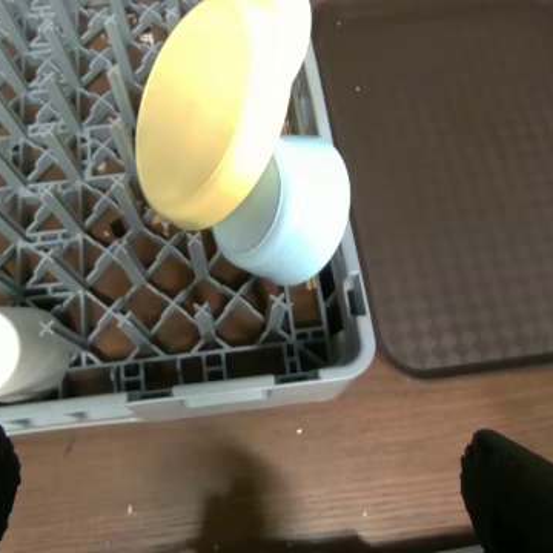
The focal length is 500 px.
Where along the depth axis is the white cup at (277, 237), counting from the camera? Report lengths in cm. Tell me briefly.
The distance between the lens and the white cup at (277, 237) is 33.8cm.

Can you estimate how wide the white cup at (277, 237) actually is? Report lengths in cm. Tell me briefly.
To fit around the white cup at (277, 237), the fingers should spread 7.0cm.

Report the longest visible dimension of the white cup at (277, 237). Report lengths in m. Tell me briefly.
The physical length of the white cup at (277, 237) comes to roughly 0.103m.

